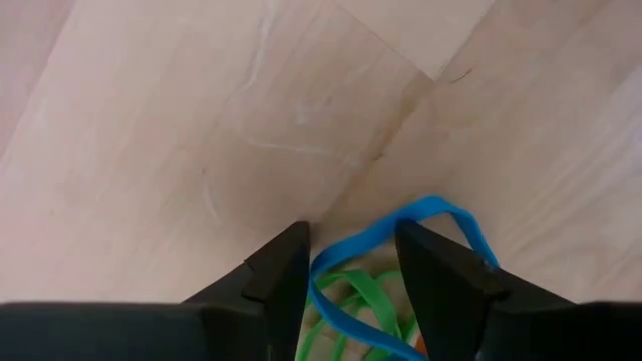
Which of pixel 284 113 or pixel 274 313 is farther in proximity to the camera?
pixel 284 113

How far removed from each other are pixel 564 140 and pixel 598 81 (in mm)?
18

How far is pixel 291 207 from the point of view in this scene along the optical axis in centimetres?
10.0

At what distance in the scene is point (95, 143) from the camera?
0.304 feet

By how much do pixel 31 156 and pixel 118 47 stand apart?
0.042 metres

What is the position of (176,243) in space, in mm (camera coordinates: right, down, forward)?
(-47, 19, 103)

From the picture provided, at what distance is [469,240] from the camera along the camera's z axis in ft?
0.342

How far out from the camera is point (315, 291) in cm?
10.4

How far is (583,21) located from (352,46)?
6.3 centimetres

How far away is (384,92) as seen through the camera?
9.1 centimetres

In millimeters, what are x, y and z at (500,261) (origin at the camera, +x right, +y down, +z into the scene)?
(59, 26, 109)

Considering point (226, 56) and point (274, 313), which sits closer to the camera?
point (274, 313)

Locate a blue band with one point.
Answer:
(432,205)

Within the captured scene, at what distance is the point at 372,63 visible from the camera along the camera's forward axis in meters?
0.088

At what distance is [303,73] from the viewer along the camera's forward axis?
89 mm

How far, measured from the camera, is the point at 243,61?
0.087 m

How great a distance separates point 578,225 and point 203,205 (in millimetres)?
121
